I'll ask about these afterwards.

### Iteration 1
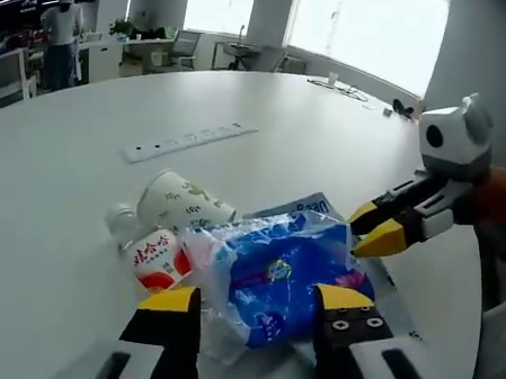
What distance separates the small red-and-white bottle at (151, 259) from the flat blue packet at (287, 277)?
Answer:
9.8cm
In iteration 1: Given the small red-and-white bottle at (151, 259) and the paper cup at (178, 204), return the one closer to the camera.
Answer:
the small red-and-white bottle
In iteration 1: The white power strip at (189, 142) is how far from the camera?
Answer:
41.4cm

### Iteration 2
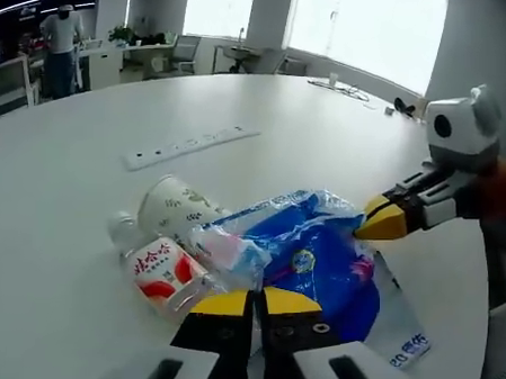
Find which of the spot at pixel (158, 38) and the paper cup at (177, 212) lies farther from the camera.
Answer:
the spot at pixel (158, 38)
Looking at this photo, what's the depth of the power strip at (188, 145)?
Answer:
41.7cm
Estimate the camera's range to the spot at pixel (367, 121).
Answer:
84.4cm
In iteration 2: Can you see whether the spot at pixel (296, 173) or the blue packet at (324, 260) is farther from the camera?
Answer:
the spot at pixel (296, 173)
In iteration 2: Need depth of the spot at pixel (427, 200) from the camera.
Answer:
16.3cm
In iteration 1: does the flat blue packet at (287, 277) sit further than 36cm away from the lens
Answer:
no
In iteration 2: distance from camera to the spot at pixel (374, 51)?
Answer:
185.9cm
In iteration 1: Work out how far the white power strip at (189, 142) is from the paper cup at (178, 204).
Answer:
23.8cm
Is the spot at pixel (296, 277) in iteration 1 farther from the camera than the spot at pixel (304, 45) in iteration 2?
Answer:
no
